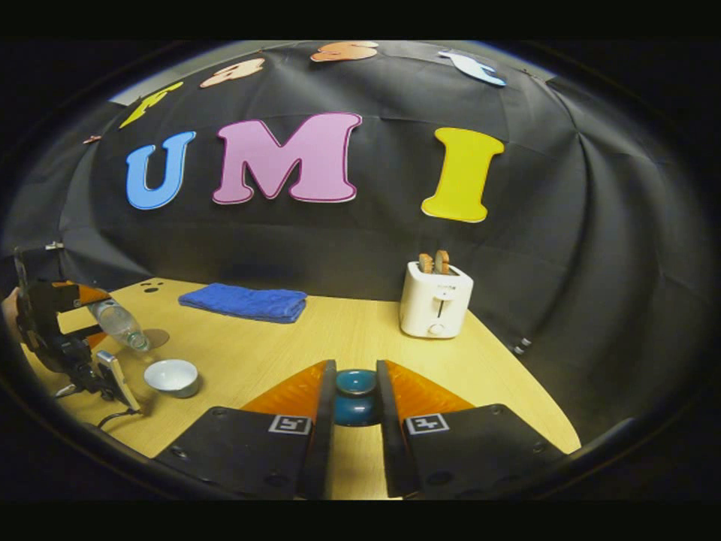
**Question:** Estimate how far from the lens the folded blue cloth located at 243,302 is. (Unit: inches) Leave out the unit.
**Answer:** 20.2

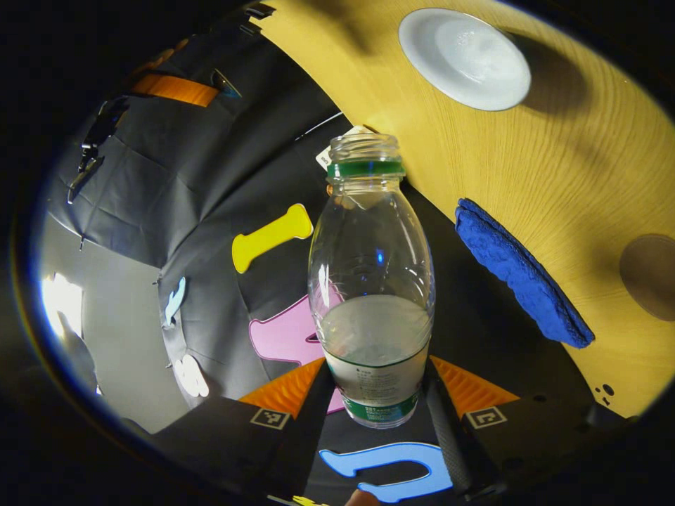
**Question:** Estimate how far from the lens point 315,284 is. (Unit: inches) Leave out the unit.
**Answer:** 3.9

